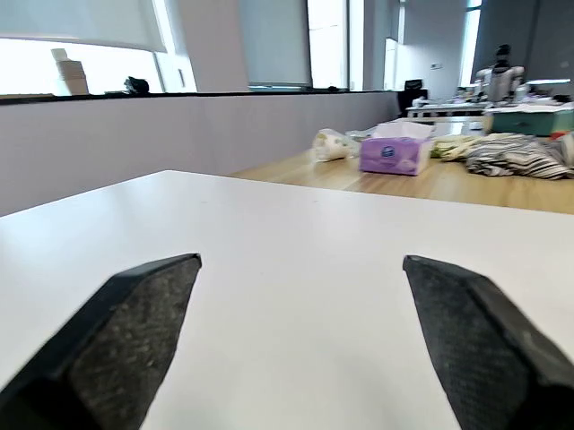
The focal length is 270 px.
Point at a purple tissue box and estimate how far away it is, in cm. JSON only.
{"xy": [399, 156], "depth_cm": 53.1}
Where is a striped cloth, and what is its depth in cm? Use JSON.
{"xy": [525, 156], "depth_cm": 49.1}
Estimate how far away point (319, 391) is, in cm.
13.7
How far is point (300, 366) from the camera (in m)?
0.150
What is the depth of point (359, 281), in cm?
21.5
